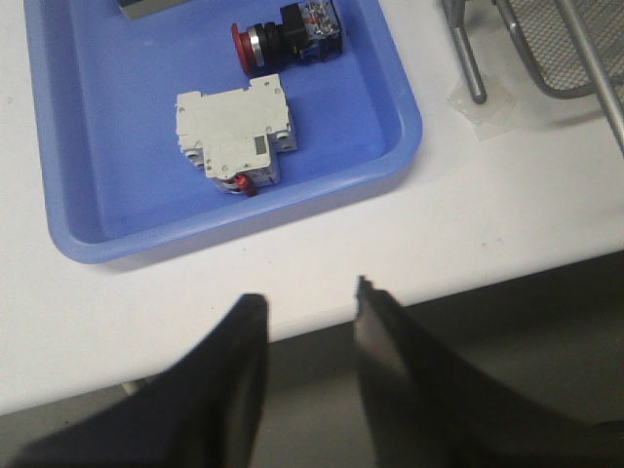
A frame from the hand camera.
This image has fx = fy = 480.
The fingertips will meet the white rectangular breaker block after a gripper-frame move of 4.8 centimetres to the left, 0.9 centimetres up and 21.4 centimetres forward.
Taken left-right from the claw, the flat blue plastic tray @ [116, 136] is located 14.4 centimetres to the left.
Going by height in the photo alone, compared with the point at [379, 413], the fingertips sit higher.
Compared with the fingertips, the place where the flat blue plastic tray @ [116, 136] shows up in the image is higher.
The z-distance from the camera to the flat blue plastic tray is 36.4 centimetres.
